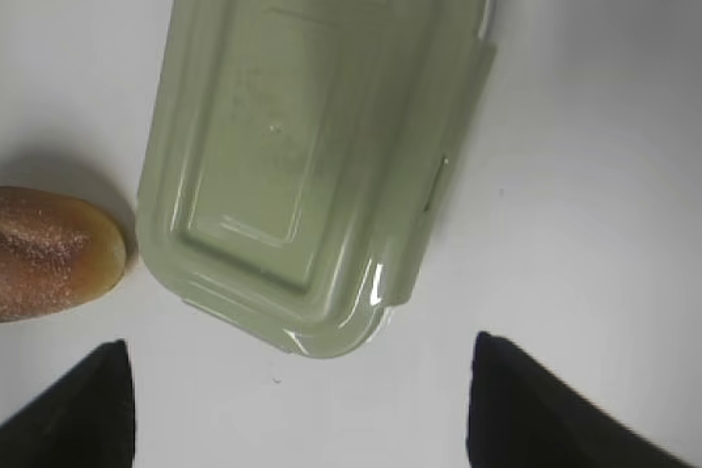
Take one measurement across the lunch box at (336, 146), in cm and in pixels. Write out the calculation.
Physical size ≈ 10.5 cm
Endpoints: (153, 113), (456, 168)
Apparent size = √((456 - 153)² + (168 - 113)²) = 308 px
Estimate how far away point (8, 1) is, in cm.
31.4
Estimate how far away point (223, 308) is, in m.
0.226
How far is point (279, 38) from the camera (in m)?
0.195
